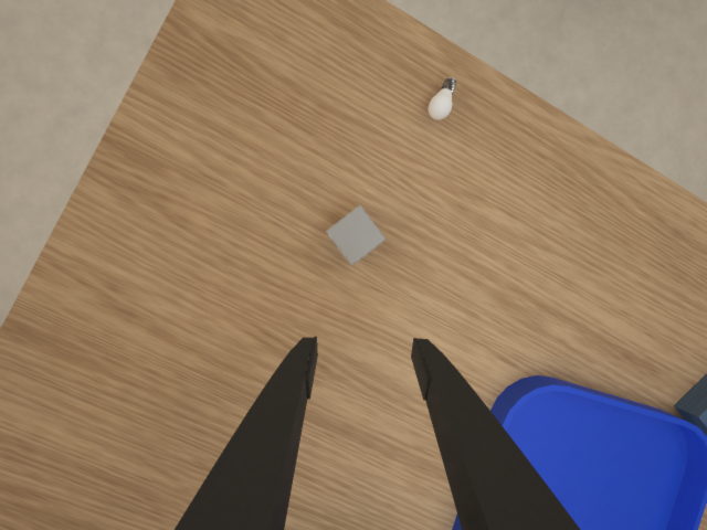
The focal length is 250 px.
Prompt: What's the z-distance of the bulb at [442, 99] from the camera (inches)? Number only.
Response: 8.6

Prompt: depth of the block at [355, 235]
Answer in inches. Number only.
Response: 8.0

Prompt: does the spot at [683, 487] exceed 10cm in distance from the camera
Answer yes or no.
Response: Yes.

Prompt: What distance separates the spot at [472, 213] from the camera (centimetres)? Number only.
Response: 24.6

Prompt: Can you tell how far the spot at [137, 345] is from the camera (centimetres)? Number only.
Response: 22.5

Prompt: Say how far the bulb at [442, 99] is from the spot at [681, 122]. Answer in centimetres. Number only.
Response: 142.5

